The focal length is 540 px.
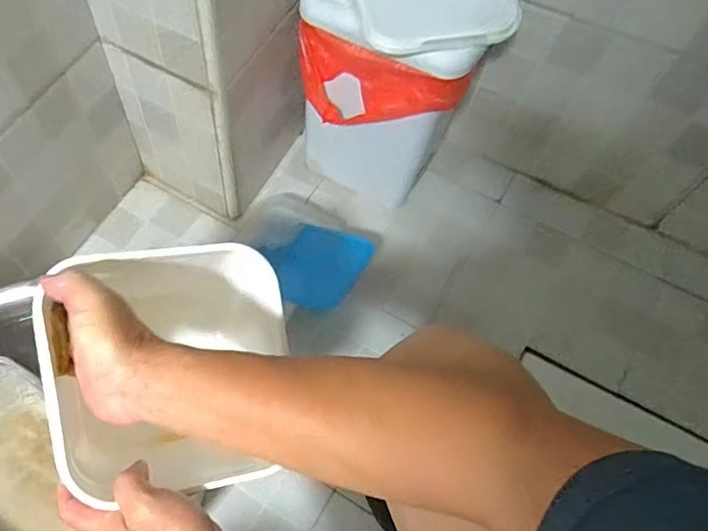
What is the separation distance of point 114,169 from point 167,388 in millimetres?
700

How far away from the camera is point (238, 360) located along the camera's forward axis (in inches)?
13.41

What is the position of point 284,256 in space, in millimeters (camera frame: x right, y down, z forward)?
(-109, -10, 795)

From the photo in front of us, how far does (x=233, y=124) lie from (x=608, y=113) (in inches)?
22.15

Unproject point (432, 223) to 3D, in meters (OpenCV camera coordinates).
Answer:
(0.128, -0.067, 1.017)

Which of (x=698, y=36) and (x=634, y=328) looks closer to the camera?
(x=698, y=36)

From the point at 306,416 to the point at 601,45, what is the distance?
75.6 centimetres

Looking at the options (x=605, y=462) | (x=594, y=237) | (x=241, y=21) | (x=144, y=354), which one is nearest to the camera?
(x=605, y=462)

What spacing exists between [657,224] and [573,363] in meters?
0.308

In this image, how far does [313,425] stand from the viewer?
1.023 feet

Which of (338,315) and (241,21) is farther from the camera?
(338,315)

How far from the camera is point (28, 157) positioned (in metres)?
0.706

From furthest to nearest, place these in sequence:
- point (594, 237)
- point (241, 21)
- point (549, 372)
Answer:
point (594, 237)
point (549, 372)
point (241, 21)

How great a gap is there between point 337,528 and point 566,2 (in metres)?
0.803

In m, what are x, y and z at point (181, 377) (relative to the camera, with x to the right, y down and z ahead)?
(-0.115, 0.074, 0.331)

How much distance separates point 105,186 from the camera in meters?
0.905

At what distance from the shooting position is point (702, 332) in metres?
1.017

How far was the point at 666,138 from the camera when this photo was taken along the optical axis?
3.072 ft

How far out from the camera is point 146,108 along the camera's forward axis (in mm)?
835

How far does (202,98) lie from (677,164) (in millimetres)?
744

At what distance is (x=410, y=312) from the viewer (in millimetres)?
937

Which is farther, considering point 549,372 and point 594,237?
point 594,237

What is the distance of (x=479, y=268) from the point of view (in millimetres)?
1002
